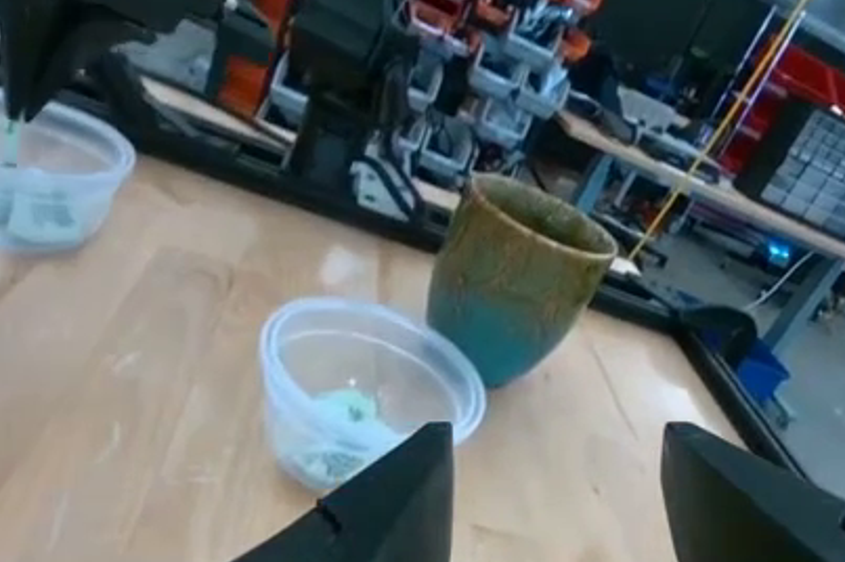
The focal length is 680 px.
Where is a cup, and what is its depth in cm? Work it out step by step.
Position in the image: (525, 256)
Opposite edges: (441, 251), (578, 320)
Size in pixels = sqrt((578 - 441)**2 + (320 - 251)**2) = 153 px
True size ~ 9.1 cm
Distance = focal length * true size / size in pixels = 680 * 9.1 / 153 = 40.4 cm
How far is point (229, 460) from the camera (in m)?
0.30
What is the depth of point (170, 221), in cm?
44.4
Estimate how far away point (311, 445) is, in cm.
28.0
